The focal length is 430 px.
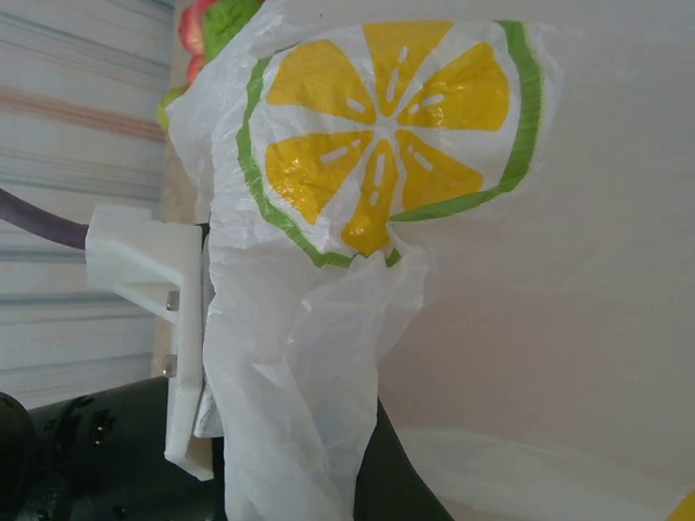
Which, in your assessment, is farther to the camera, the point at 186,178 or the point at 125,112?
the point at 125,112

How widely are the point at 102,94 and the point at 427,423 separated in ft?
2.336

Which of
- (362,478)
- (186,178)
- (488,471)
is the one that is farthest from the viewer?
(186,178)

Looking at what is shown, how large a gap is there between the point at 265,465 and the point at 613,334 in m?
0.209

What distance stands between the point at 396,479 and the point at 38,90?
787 millimetres

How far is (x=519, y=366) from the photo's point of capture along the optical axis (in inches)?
9.73

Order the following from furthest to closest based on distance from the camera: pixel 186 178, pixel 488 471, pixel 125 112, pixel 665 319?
pixel 125 112 → pixel 186 178 → pixel 488 471 → pixel 665 319

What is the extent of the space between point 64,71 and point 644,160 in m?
0.769

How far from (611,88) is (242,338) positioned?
234mm

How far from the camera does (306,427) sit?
2.71 inches

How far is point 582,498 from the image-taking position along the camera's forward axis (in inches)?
8.67

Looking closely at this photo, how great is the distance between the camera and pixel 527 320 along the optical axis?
9.60 inches

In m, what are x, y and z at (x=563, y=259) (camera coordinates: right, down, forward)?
(0.118, 0.001, 0.230)

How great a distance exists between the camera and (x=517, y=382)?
0.248m

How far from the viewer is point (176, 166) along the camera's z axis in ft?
2.190

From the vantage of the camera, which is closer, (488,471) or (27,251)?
(488,471)

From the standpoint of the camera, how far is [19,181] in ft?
2.070

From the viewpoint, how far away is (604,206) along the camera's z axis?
0.218 m

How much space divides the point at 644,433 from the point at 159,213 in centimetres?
75.8

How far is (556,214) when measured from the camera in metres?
0.231

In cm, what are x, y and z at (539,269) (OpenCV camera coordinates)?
(10.8, 0.7, 23.8)

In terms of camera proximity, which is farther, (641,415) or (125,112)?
(125,112)

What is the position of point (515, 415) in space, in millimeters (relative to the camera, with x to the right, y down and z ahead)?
(99, 92, 247)
